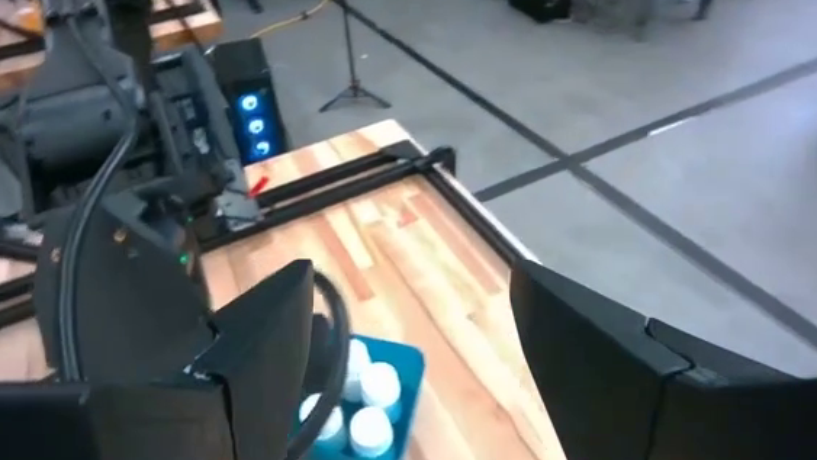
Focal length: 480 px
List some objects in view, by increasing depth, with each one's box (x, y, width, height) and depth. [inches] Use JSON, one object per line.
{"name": "white bottle", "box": [350, 406, 43, 54], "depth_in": 17.2}
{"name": "white bottle", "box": [299, 393, 48, 57], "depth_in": 17.7}
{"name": "white bottle", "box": [360, 363, 42, 61], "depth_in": 18.4}
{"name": "black computer tower", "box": [208, 38, 82, 127], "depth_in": 80.0}

